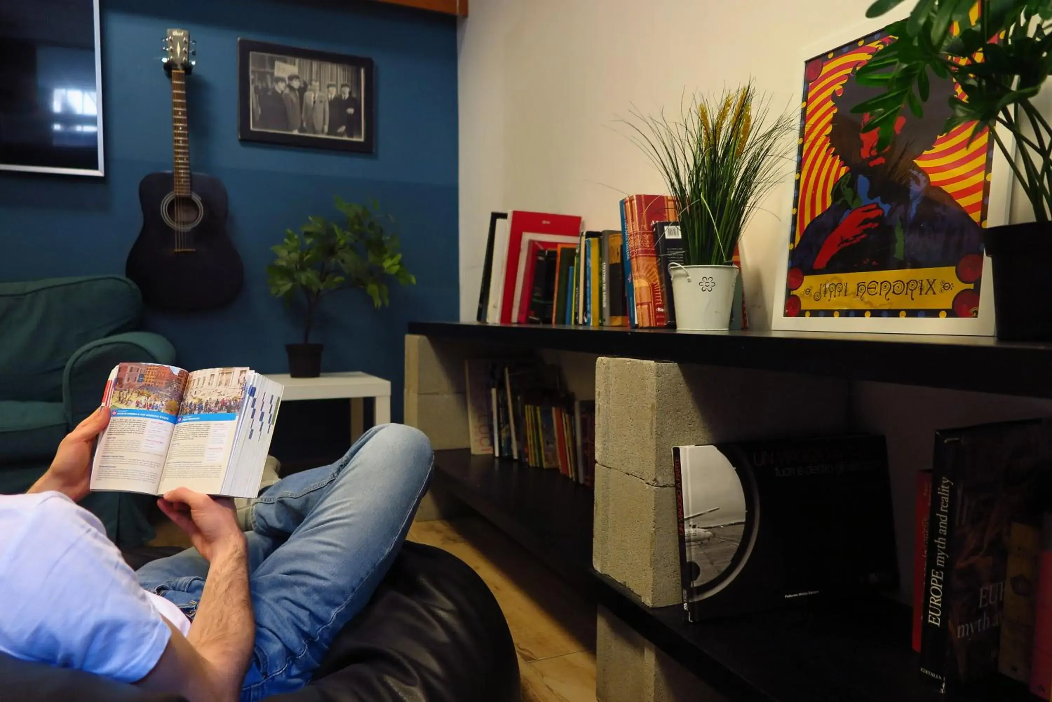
What is the true length of the framed black and white photograph @ (304,97), not its size in pixels? No need to be exact.

about 0.5 metres

So how long's the acoustic guitar @ (184,217)? No need to be exact.

about 0.9 metres

Who is nearer to the camera, the open book @ (185,431) or the acoustic guitar @ (184,217)?

the open book

Now find how far the framed black and white photograph @ (304,97) is from the red book @ (919,554). No need to be exact.

about 2.6 metres

